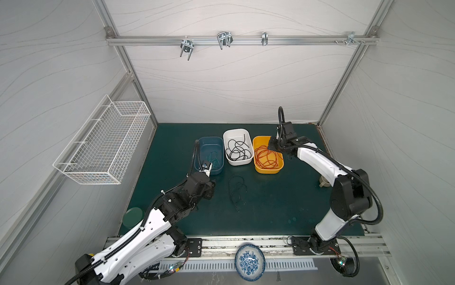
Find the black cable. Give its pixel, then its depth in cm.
(233, 197), 90.0 cm
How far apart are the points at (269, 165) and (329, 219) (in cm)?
44.8
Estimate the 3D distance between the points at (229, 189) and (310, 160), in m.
0.486
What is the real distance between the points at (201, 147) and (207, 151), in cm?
4.5
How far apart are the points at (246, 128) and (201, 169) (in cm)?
56.4
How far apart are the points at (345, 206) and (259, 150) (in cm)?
64.0
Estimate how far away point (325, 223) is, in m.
0.604
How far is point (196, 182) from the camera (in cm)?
53.4
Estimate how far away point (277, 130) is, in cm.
72.6
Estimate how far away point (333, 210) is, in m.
0.519
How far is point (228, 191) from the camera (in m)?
0.927
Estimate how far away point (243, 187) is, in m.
0.939
